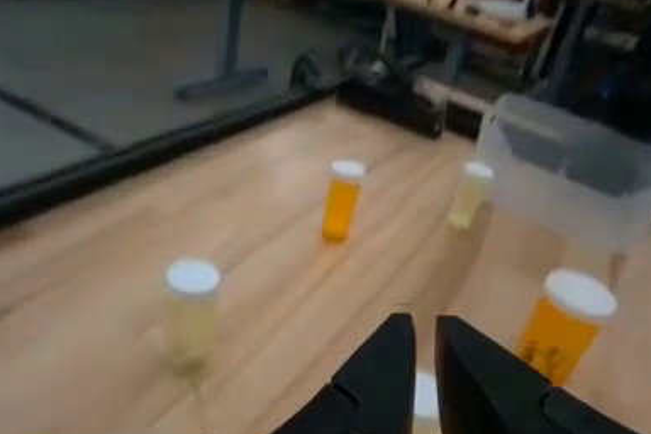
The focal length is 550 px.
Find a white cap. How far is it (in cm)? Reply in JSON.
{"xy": [577, 294], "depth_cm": 34.3}
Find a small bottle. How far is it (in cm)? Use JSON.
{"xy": [348, 170], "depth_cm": 42.1}
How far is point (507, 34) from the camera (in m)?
1.95
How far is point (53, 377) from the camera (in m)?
0.28
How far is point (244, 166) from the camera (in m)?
0.51
